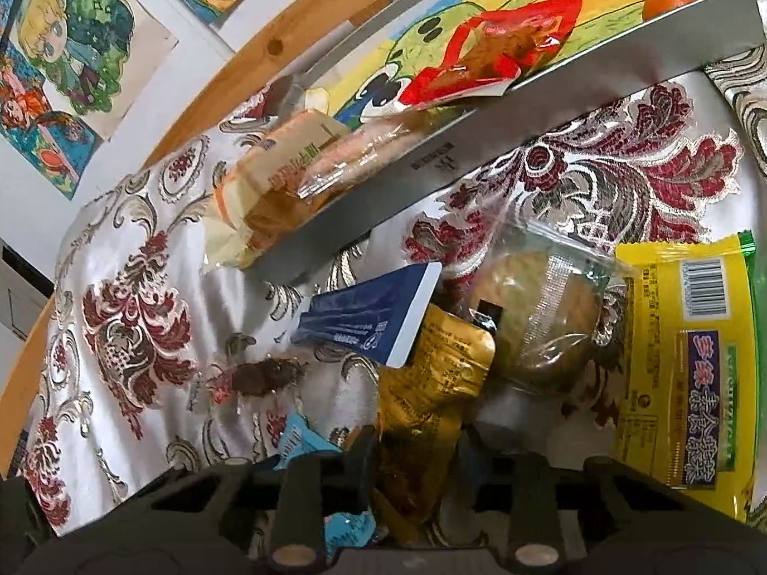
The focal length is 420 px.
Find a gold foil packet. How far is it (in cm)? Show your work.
Pixel: (426, 397)
Opposite edges: (385, 498), (455, 317)
Apparent span = sqrt((455 - 385)^2 + (498 - 317)^2) = 194 px
Physical span ≈ 6.7 cm
Depth = focal length * physical span / apparent span = 420 * 6.7 / 194 = 14.5 cm
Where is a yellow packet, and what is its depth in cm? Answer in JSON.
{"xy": [685, 430], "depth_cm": 10.9}
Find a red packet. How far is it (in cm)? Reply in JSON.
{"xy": [515, 40], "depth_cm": 18.7}
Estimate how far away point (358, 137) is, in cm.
19.2
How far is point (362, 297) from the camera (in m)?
0.199
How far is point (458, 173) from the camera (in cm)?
19.6
